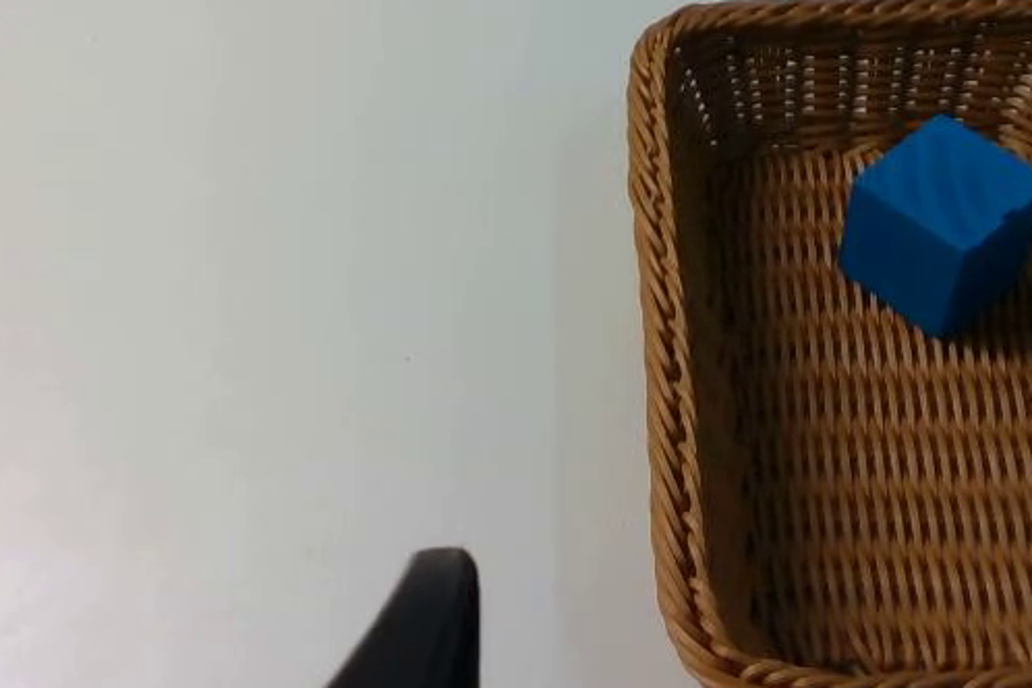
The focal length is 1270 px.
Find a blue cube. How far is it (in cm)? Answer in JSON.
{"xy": [943, 214], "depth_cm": 44.6}
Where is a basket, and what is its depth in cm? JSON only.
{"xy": [916, 531], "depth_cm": 42.9}
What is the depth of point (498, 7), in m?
0.645
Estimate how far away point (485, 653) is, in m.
0.417
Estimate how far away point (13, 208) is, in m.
0.569
